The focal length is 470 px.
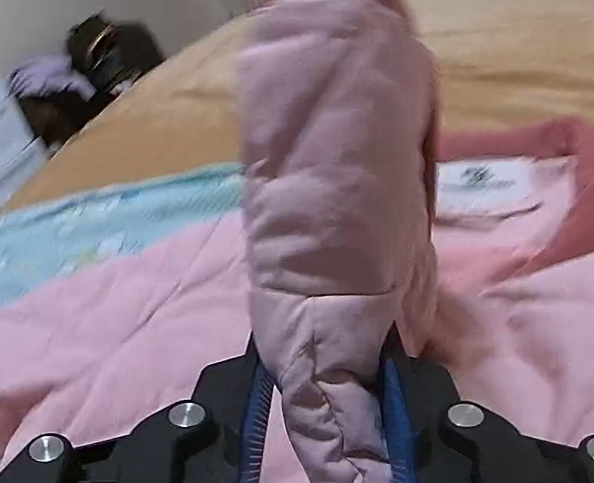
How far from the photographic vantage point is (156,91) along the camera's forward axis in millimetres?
927

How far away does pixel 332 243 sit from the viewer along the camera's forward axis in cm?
10.0

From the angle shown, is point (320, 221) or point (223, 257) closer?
point (320, 221)

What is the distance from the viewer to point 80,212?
0.55m

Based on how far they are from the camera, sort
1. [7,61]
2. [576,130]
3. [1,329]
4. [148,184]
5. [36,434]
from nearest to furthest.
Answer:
[36,434] → [576,130] → [1,329] → [148,184] → [7,61]

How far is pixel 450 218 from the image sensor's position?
0.29 metres

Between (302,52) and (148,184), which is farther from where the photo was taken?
(148,184)

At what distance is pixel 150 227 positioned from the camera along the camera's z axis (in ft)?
1.51

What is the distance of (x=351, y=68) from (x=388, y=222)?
3.6 centimetres

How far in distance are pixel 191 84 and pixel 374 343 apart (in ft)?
2.90

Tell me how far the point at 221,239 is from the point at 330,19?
259 millimetres

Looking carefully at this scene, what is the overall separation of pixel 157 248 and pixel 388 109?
304 mm

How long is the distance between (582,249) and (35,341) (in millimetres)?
376

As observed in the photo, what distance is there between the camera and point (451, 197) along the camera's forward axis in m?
0.30

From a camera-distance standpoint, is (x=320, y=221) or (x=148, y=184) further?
(x=148, y=184)

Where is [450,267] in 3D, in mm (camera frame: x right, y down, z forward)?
(89, 16, 260)

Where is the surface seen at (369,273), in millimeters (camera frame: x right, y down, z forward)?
(16, 7, 101)

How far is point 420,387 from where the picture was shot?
8.8cm

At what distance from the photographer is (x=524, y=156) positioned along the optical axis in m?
0.31

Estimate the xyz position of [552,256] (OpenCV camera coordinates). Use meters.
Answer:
(0.139, 0.010, 0.227)

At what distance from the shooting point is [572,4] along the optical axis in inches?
25.09

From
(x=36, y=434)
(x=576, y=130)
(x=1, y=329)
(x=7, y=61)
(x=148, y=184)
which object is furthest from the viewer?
(x=7, y=61)

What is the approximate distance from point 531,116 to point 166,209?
379mm
